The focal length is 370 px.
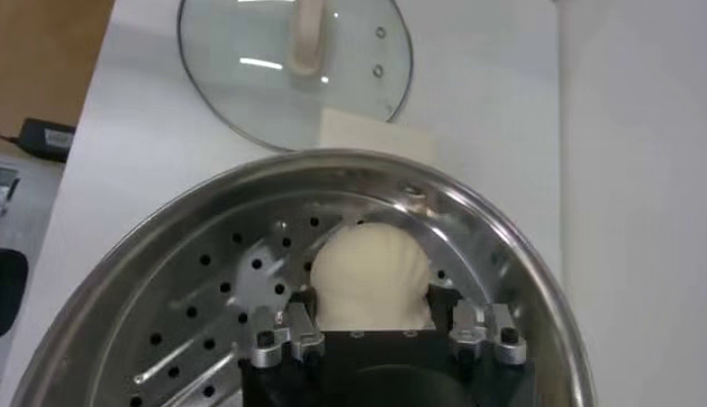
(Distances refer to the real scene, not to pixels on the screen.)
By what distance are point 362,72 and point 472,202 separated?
31.0 centimetres

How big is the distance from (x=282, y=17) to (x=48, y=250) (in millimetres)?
363

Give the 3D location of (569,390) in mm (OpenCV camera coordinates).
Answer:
(134, 116, 223)

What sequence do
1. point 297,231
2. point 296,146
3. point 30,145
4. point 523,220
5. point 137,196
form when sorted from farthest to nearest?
point 30,145, point 523,220, point 296,146, point 137,196, point 297,231

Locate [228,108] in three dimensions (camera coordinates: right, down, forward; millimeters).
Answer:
(-143, -109, 428)

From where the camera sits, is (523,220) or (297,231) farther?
(523,220)

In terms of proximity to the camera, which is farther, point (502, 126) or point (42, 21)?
point (42, 21)

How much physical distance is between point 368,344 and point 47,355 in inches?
5.31

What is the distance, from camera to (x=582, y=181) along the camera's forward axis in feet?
1.657

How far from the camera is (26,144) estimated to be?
0.961 meters

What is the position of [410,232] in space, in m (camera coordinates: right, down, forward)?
(0.044, 0.022, 0.281)

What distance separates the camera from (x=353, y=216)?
277 mm

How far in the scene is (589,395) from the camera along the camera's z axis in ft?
0.717

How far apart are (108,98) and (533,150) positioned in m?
0.535

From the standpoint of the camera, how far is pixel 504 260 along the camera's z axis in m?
0.243

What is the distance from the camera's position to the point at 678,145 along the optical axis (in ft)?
1.297

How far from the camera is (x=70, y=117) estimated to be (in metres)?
1.017

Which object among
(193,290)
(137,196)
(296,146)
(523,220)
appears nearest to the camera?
(193,290)

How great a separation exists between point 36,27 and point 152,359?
1.263m

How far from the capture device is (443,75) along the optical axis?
1.676ft

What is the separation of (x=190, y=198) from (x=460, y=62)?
455mm

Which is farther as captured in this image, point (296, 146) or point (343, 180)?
point (296, 146)

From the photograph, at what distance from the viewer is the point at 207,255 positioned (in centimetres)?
24.6
